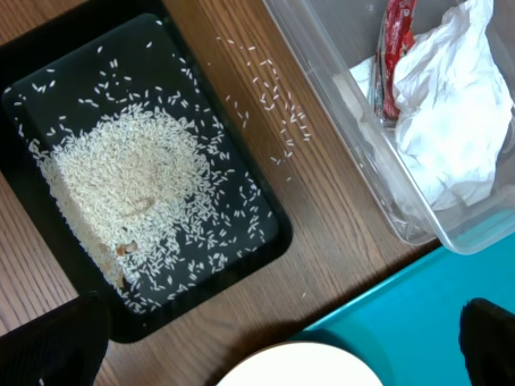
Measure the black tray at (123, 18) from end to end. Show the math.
Real span: about 28.7 cm
Endpoints: (43, 25), (207, 299)
Apparent span = sqrt((207 - 43)^2 + (299 - 25)^2) = 319 px
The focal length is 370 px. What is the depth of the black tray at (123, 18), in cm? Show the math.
Depth = focal length * real span / apparent span = 370 * 28.7 / 319 = 33.3 cm
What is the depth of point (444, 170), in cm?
34.6
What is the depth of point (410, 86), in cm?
33.1
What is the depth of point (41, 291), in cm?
33.6
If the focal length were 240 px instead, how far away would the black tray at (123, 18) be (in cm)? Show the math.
Depth = focal length * real span / apparent span = 240 * 28.7 / 319 = 21.6 cm
